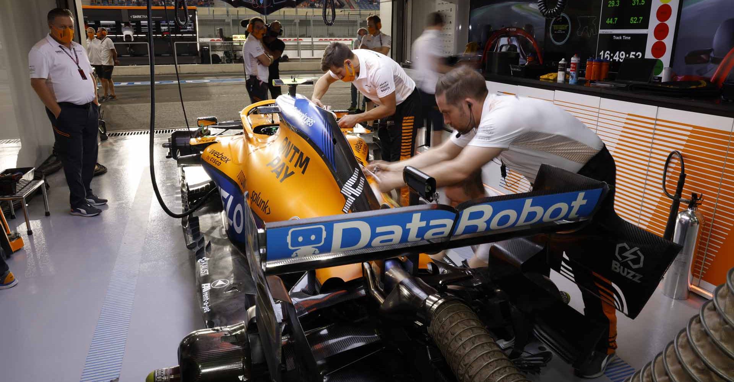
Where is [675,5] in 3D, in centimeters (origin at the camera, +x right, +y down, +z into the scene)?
(284, -171, 457)

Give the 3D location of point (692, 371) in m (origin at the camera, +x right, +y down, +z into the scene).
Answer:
(0.43, 0.24, 0.65)

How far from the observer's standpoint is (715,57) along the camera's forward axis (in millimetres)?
4277

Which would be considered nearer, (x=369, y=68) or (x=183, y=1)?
(x=183, y=1)

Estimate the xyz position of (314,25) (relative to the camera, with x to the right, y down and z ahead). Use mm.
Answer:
(-2686, -8509, 25469)

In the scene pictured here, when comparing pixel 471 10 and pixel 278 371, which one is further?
pixel 471 10

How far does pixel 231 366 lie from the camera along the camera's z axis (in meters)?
1.56

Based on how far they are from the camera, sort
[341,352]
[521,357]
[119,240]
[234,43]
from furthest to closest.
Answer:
[234,43]
[119,240]
[521,357]
[341,352]

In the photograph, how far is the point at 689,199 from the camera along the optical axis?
322 centimetres

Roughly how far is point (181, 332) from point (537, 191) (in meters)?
2.26

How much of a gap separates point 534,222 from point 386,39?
8.90 meters

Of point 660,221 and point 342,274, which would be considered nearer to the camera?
point 342,274

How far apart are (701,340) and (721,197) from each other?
10.5 ft

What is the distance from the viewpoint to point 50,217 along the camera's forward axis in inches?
187

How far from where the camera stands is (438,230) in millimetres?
1392

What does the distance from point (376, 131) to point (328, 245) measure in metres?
7.45

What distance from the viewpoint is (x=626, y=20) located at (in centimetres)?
516

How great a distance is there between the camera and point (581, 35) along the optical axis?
5.85 m

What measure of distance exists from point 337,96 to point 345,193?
11.5m

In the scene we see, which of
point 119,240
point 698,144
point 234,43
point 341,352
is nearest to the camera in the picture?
point 341,352

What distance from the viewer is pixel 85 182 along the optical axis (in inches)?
198

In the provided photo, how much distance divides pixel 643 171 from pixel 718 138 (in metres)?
0.66

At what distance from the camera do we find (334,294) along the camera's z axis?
1.87 meters
